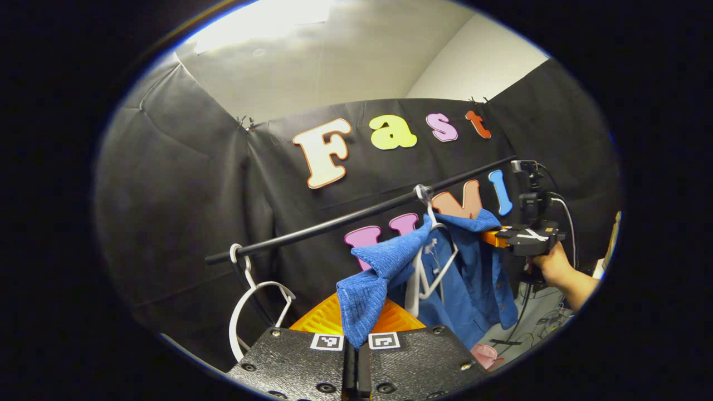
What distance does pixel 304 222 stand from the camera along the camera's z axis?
65.2 centimetres

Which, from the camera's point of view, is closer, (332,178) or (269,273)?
(269,273)

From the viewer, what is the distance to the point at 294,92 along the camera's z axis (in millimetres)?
1280

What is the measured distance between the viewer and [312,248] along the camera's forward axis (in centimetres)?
63.4

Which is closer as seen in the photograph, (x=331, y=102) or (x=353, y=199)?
(x=353, y=199)

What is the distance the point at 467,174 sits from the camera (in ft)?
1.187

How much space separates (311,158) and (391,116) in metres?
0.463

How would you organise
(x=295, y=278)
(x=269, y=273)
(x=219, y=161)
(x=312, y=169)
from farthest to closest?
(x=312, y=169) → (x=295, y=278) → (x=269, y=273) → (x=219, y=161)

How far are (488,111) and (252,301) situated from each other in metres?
1.633

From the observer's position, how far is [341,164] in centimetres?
70.5

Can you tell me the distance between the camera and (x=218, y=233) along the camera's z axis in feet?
1.076

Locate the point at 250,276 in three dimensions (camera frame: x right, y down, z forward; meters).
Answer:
(-0.165, 0.131, 0.220)

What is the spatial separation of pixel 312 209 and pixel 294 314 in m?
0.490

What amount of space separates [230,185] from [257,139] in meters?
0.381

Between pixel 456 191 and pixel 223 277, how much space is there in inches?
35.43

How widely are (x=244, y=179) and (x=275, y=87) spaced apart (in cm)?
122.9

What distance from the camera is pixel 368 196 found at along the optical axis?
69.3 cm

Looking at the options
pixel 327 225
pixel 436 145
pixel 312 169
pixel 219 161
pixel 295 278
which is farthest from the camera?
pixel 436 145

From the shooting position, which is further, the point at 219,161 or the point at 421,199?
the point at 219,161

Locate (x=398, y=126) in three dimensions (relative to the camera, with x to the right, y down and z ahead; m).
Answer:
(0.205, -0.415, 0.773)

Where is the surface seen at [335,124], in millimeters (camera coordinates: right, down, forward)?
(-95, -397, 726)

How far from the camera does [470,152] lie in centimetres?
80.6

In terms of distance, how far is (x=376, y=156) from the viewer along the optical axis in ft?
2.390
